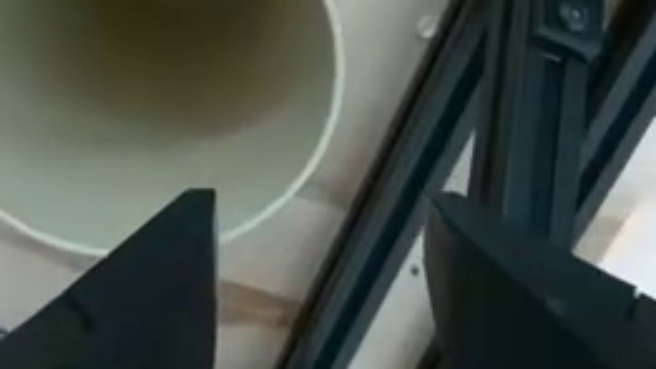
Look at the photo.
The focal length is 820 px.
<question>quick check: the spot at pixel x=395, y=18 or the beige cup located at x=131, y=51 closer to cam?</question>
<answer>The beige cup located at x=131, y=51.</answer>
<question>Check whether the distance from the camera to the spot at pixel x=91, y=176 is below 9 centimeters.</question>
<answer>No.</answer>
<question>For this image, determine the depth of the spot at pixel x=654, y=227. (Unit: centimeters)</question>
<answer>Around 34.1 centimeters.</answer>
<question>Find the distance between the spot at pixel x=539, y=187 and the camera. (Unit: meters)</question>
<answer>Around 0.215 meters.</answer>
